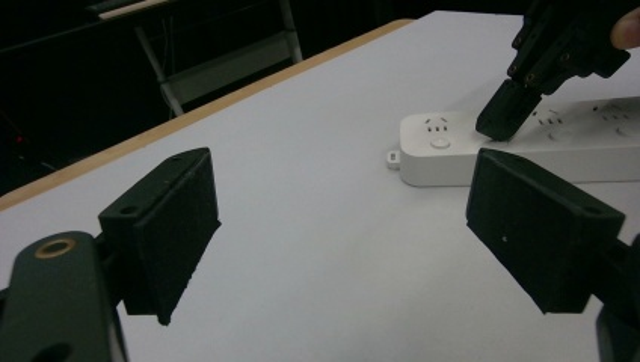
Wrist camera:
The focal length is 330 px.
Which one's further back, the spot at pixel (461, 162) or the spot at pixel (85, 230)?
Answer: spot at pixel (85, 230)
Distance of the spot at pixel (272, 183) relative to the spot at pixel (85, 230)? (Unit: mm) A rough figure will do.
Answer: 193
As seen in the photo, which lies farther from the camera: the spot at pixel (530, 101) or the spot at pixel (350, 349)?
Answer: spot at pixel (530, 101)
